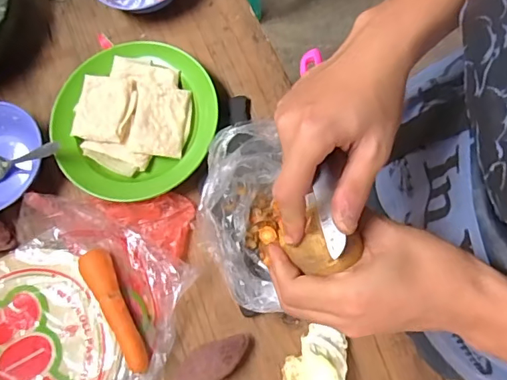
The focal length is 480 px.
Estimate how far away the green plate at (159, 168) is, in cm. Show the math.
Opposite edges: (49, 121), (218, 121)
True size ~ 21.6 cm
Size in pixels = 218 - 49 = 169 px
Depth = focal length * true size / size in pixels = 480 * 21.6 / 169 = 61.3 cm
